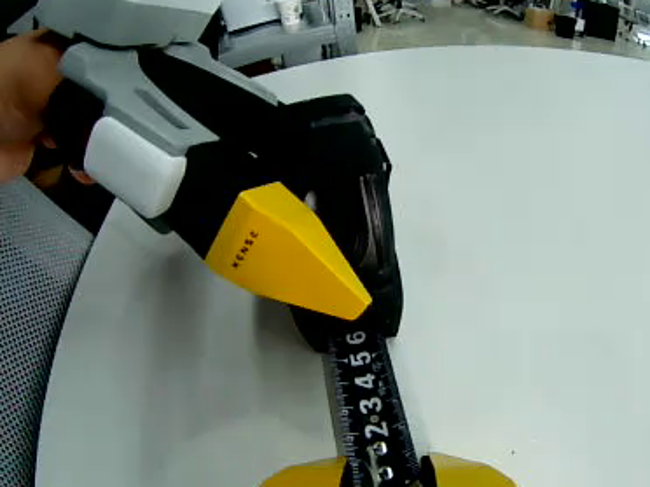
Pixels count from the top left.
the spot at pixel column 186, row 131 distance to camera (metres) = 0.11
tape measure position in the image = column 360, row 229
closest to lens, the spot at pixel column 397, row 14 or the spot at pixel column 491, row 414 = spot at pixel column 491, row 414
